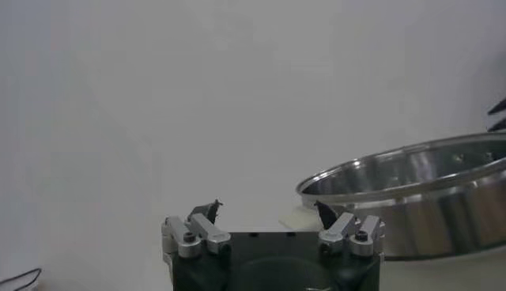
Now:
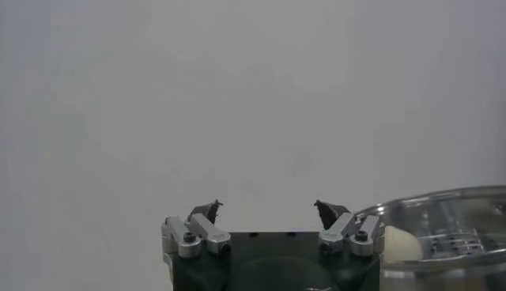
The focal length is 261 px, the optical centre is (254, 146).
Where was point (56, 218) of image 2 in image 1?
[35, 183]
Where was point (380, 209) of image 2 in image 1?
[356, 164]
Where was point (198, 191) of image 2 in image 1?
[181, 154]
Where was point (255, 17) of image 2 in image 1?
out of view
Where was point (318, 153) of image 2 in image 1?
[299, 116]
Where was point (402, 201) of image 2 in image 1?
[376, 155]
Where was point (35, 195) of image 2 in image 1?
[10, 160]
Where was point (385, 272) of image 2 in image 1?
[355, 204]
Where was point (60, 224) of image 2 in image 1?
[40, 189]
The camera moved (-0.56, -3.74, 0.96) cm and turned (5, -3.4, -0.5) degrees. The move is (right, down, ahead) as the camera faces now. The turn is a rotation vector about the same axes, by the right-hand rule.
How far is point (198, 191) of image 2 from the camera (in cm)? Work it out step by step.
Same point in image 1: (181, 154)
Lens distortion: small
Corrected for the turn = (181, 154) rotated by (-5, 3.4, 0.5) degrees = (197, 176)
Parallax in y = 176 − 191 = -15 px
Pixels from centre = 176 − 146 = 30 px
Depth = (focal length × move down − pixels from centre × move ahead) / parallax = (261 × (-3.74) − 30 × 0.96) / (-15) = (-976.14 − 28.8) / (-15) = -1004.94 / (-15) = 67.0 cm
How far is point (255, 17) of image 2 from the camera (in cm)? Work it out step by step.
Same point in image 1: out of view, so can't triangulate
Depth ≈ 67.5 cm
